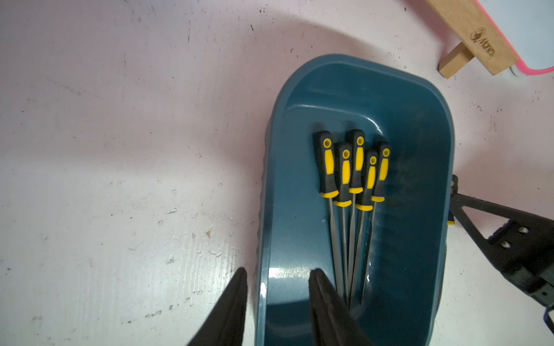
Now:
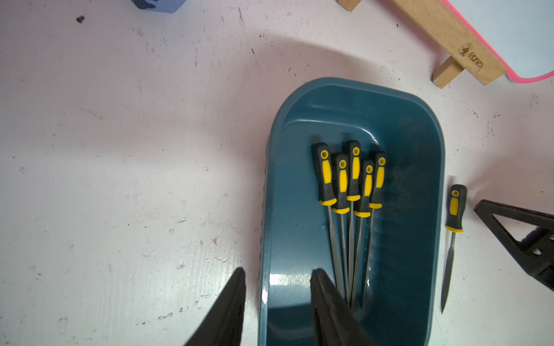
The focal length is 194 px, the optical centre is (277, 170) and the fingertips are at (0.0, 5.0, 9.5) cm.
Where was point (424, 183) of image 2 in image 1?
[430, 176]
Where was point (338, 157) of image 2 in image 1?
[341, 147]
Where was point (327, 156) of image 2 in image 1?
[330, 145]
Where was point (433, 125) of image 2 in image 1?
[444, 112]
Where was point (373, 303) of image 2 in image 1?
[373, 299]
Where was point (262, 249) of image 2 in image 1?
[261, 244]
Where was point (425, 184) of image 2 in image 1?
[431, 176]
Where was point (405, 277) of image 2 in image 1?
[407, 273]
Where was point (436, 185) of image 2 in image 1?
[444, 177]
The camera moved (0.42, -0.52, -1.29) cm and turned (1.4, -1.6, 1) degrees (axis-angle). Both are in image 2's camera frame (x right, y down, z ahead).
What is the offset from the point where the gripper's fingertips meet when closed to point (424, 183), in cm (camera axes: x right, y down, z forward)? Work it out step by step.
In image 1: (430, 176)
Lens distortion: small
Without the rotation = (430, 176) rotated by (-1.4, 1.6, -1) degrees = (439, 178)
Disparity in x = 439 − 424 = 15 px
Pixels from centre = 439 − 277 = 162 px
Depth = (focal length × move right − pixels from centre × move ahead) ÷ disparity = (194 × 0.42 − 162 × (-1.29)) ÷ 15 = (81.48 − (-208.98)) ÷ 15 = 290.46 ÷ 15 = 19.4 cm
Right of the camera = (x − centre x) × depth ÷ focal length = (424 − 277) × 19.4 ÷ 194 = 14.7 cm
Down from the camera = (y − centre y) × depth ÷ focal length = (183 − 170) × 19.4 ÷ 194 = 1.3 cm
Offset = (right, down, depth) − fingertips = (14.7, 1.3, 19.4) − (0.0, 5.0, 9.5) = (14.7, -3.7, 9.9) cm
Would closing now pinch that exact spot? no
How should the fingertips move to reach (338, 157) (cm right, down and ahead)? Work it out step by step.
In image 1: (341, 147)
Lens distortion: small
Without the rotation = (341, 147) rotated by (-1.4, 1.6, -1) degrees = (347, 150)
Disparity in x = 347 − 338 = 9 px, too small to triangulate
Depth by eye ≈ 19.9 cm
Right of the camera = (x − centre x) × depth ÷ focal length = (338 − 277) × 19.9 ÷ 194 = 6.3 cm
Down from the camera = (y − centre y) × depth ÷ focal length = (157 − 170) × 19.9 ÷ 194 = -1.3 cm
Offset = (right, down, depth) − fingertips = (6.3, -1.3, 19.9) − (0.0, 5.0, 9.5) = (6.3, -6.3, 10.4) cm
Would closing now pinch that exact spot? no
